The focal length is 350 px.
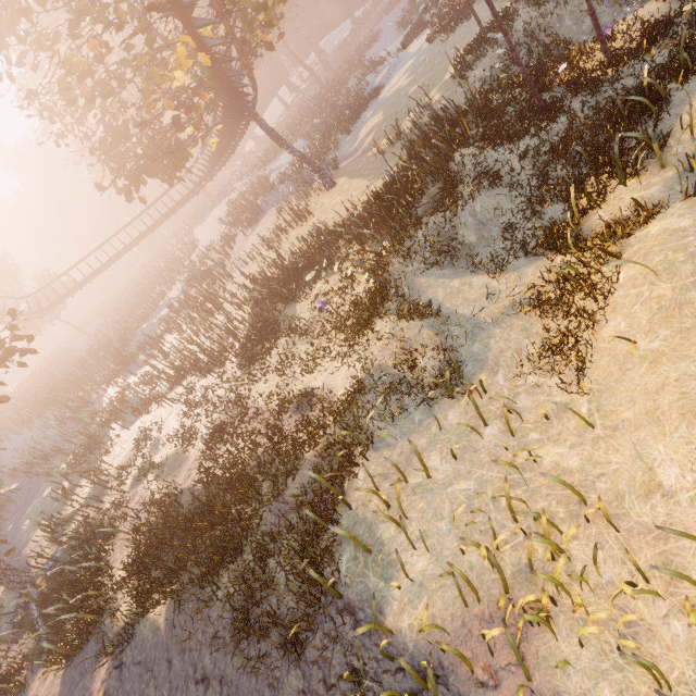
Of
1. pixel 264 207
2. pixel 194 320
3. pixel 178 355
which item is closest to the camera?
pixel 178 355

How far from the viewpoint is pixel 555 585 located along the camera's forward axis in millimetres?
4934

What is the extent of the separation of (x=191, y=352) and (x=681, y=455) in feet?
60.0

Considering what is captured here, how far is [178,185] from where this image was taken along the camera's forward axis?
70.6m

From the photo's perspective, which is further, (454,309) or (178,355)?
(178,355)

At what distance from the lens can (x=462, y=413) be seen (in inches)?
316

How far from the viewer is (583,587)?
5.06 meters

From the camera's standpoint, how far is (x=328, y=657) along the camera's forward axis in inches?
230

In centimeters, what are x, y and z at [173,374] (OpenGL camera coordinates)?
(-966, -147, -1925)

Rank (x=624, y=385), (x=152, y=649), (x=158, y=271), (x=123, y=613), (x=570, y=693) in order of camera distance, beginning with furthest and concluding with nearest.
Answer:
1. (x=158, y=271)
2. (x=123, y=613)
3. (x=152, y=649)
4. (x=624, y=385)
5. (x=570, y=693)

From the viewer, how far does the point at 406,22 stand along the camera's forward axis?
39.7 metres

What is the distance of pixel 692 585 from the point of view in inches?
173

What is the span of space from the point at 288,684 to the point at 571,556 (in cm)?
521

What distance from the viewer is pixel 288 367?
13094 millimetres

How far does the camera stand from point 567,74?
41.1 ft

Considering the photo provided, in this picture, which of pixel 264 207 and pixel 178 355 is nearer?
pixel 178 355

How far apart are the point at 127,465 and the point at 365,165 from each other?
20704 mm

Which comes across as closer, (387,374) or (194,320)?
(387,374)

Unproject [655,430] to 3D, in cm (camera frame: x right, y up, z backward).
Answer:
(481, -128, -545)

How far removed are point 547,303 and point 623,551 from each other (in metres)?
5.15

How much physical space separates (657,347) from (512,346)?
9.24 ft

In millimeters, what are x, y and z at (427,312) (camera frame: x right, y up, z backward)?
(2250, 995, -9797)

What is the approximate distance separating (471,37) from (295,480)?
997 inches
